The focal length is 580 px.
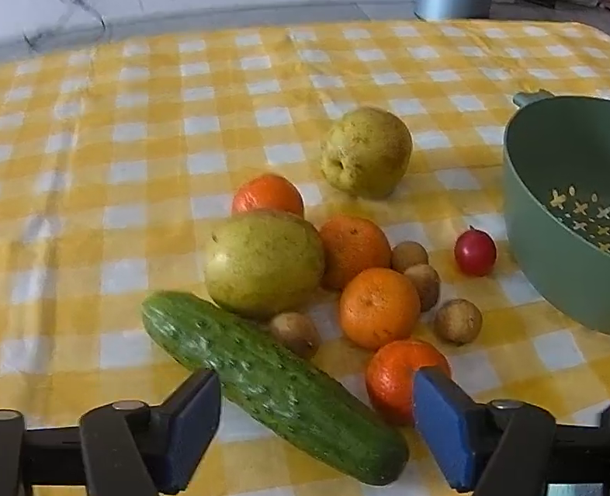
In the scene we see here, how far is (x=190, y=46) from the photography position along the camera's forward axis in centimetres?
59.2

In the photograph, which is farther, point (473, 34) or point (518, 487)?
point (473, 34)

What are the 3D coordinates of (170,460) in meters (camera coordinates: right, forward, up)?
(-0.024, 0.097, -0.038)

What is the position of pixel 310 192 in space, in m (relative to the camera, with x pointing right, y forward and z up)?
(0.004, 0.416, 0.040)

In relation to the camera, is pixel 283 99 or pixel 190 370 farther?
pixel 283 99

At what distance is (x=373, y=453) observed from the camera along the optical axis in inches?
9.56

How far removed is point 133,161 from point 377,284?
0.24 metres

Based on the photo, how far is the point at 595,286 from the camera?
0.28 meters

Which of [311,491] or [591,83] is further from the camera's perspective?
[591,83]

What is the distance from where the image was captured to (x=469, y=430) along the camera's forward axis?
0.10 m

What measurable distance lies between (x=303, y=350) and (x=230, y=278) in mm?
54

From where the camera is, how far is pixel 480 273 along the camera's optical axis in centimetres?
35.7

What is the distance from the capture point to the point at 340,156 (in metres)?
0.38

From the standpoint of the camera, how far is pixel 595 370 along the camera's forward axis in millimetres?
308

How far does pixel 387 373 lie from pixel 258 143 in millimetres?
252

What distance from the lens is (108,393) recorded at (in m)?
0.29

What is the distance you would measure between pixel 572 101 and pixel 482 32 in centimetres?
31.2

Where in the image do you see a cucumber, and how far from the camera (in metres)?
(271,384), 0.264 metres

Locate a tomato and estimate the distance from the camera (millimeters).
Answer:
(474, 252), 352 millimeters
